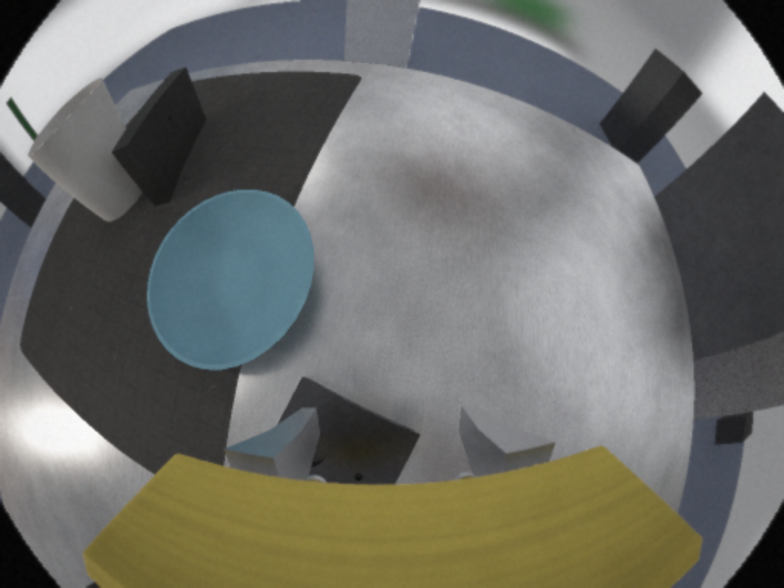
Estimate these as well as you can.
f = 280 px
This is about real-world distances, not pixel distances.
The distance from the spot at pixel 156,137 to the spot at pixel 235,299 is 0.18 m.
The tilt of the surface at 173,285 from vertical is 51°.
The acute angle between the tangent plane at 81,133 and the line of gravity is 3°.
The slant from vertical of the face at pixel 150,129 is 0°.
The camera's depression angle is 70°.
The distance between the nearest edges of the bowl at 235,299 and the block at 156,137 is 0.06 m.
